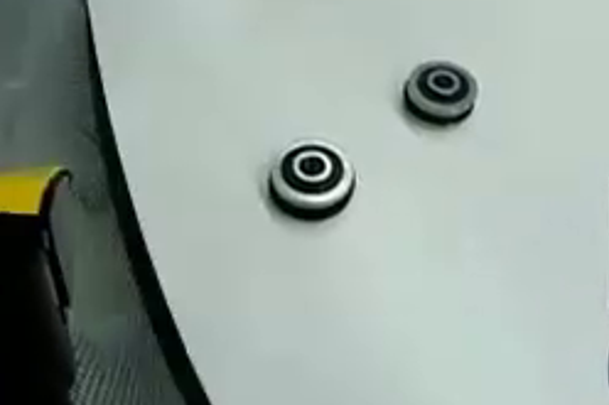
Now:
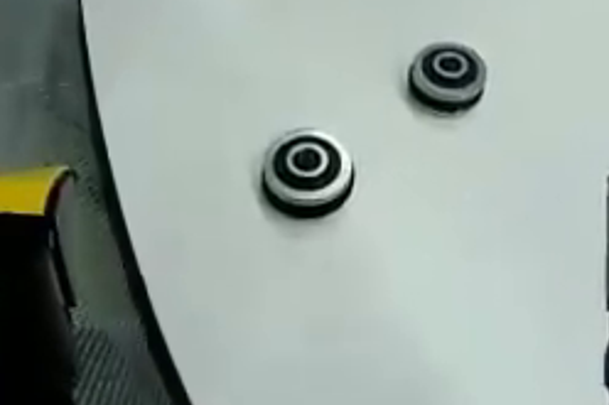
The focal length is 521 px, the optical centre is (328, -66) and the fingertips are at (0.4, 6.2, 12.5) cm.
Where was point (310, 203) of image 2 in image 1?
[315, 206]
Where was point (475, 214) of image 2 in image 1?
[466, 220]
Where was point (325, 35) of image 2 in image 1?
[324, 51]
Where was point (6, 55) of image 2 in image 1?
[8, 56]
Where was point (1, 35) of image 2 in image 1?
[4, 37]
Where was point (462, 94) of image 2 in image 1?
[453, 109]
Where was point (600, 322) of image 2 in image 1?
[604, 323]
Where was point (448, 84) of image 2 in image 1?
[440, 100]
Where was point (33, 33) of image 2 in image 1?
[34, 34]
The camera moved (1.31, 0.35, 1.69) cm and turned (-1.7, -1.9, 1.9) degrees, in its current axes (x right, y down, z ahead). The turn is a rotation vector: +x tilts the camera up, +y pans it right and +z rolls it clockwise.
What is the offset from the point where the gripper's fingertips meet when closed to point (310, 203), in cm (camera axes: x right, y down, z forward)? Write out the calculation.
In image 1: (315, 206)
Lens distortion: large, but it has little effect on this depth
Corrected for the turn = (315, 206) rotated by (1.7, 1.9, -1.9) degrees = (341, 187)
Parallax in x = 341 - 310 = 31 px
Pixels from centre = 341 - 328 = 13 px
Depth = (focal length * move right - pixels from centre * move ahead) / parallax = (521 * 1.31 - 13 * 1.69) / 31 = (682.51 - 21.97) / 31 = 660.54 / 31 = 21.3 cm
Right of the camera ≈ -0.8 cm
Down from the camera ≈ 12.1 cm
Offset = (right, down, depth) - fingertips = (-0.8, 12.1, 21.3) - (0.4, 6.2, 12.5) = (-1.2, 5.9, 8.8) cm
Would the fingertips close on that exact spot? no
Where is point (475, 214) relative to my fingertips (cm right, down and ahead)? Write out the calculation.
In image 1: (466, 220)
Lens distortion: too large to triangulate
Depth ≈ 21.2 cm
Right of the camera ≈ 6.9 cm
Down from the camera ≈ 13.1 cm
Offset = (right, down, depth) - fingertips = (6.9, 13.1, 21.2) - (0.4, 6.2, 12.5) = (6.5, 6.9, 8.7) cm
Would the fingertips close on that exact spot? no
